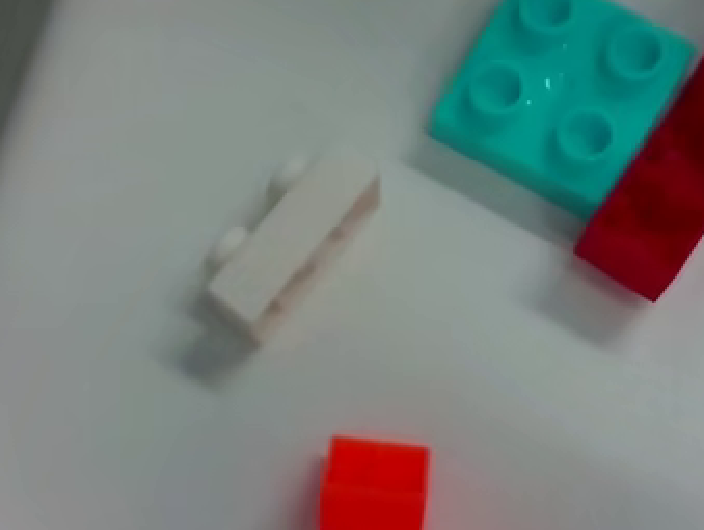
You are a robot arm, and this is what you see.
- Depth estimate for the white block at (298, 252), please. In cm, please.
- It's 19.4 centimeters away.
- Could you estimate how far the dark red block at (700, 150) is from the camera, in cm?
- I'd estimate 20.3 centimeters.
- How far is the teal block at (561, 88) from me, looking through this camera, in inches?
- Maybe 8.1 inches.
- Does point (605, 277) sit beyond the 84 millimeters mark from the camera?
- Yes
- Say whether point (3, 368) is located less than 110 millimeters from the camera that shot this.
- No
